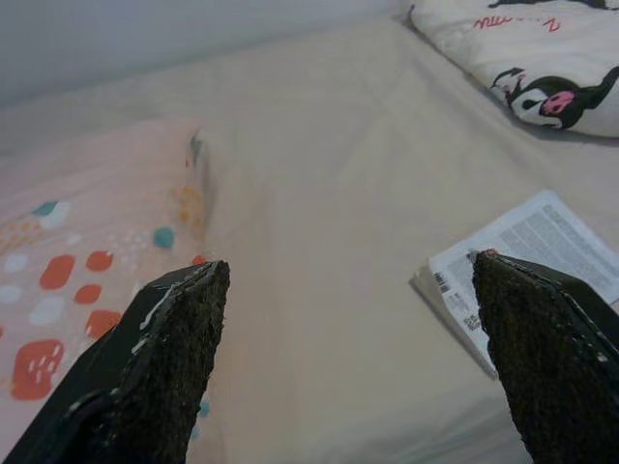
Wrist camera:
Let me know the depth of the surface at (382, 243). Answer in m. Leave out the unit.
0.513

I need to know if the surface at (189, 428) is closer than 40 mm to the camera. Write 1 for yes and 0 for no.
0

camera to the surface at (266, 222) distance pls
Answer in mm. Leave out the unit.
566

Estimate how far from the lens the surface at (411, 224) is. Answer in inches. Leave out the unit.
20.6

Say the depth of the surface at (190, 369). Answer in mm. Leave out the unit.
80

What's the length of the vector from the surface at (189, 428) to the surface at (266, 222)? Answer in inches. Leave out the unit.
19.3

